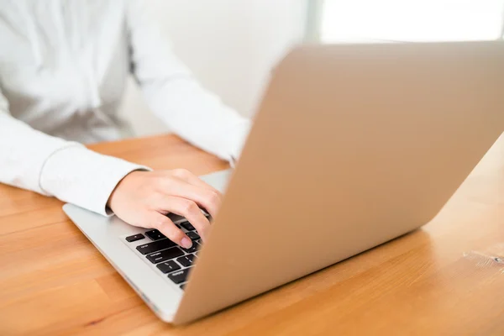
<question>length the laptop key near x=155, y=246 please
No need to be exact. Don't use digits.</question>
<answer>Thirty-seven millimetres</answer>
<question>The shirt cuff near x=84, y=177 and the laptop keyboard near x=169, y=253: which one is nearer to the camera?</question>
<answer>The laptop keyboard</answer>
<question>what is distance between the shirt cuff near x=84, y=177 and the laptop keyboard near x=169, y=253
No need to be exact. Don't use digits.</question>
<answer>One hundred ninety-seven millimetres</answer>
